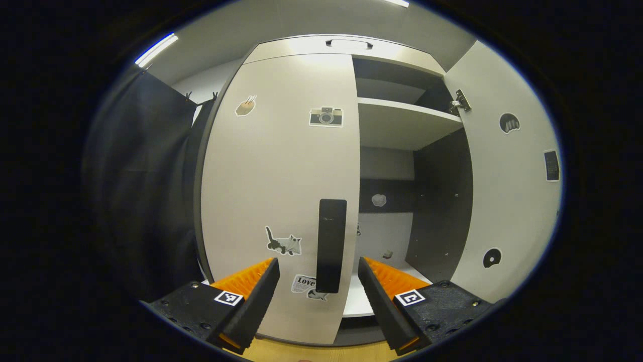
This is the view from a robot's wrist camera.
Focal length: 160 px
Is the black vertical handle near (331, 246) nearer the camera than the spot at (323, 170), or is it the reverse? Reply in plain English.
It's the black vertical handle near (331, 246).

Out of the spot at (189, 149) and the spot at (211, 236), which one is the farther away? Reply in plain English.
The spot at (189, 149) is further away.

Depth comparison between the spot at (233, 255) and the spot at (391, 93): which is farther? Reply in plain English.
It would be the spot at (391, 93).

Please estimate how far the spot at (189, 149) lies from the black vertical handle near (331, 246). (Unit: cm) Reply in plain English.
100.8 centimetres

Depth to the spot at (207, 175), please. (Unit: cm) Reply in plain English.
It's roughly 21.5 centimetres from the lens.

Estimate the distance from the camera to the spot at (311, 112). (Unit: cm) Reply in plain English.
Estimated at 21.9 centimetres.

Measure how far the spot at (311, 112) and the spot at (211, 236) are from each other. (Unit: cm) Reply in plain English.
Somewhere around 27.4 centimetres.

